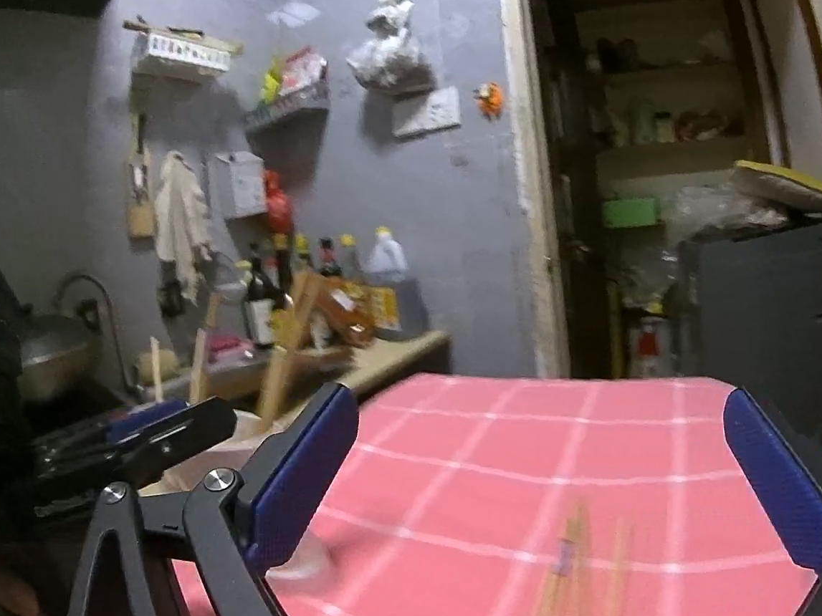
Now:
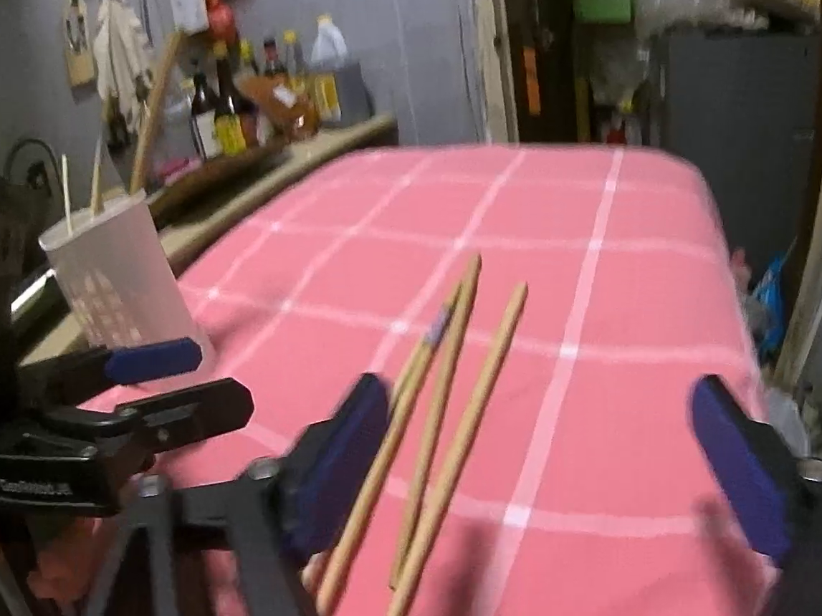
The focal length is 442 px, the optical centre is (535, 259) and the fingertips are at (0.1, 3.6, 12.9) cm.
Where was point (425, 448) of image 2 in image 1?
out of view
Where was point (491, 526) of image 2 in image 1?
out of view
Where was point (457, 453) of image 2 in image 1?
out of view
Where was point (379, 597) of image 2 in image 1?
out of view
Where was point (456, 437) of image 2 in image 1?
out of view
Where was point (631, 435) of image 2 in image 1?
out of view
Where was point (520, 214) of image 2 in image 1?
[608, 455]
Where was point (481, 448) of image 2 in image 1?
out of view
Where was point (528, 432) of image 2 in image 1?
out of view
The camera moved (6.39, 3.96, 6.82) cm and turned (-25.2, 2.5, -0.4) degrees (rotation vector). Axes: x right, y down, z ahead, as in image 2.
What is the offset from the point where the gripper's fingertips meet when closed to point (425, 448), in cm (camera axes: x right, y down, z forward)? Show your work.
In image 1: out of view, so can't triangulate
Depth by eye ≈ 18.3 cm
Right of the camera ≈ -5.0 cm
Down from the camera ≈ 8.6 cm
Offset = (right, down, depth) − fingertips = (-5.0, 8.6, 18.3) − (0.1, 3.6, 12.9) = (-5.1, 5.0, 5.4) cm
Between the fingers? no
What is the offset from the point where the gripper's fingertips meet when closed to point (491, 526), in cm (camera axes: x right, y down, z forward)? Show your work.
In image 1: out of view, so can't triangulate
Depth by eye ≈ 14.9 cm
Right of the camera ≈ -1.7 cm
Down from the camera ≈ 10.4 cm
Offset = (right, down, depth) − fingertips = (-1.7, 10.4, 14.9) − (0.1, 3.6, 12.9) = (-1.8, 6.8, 2.0) cm
Between the fingers? no
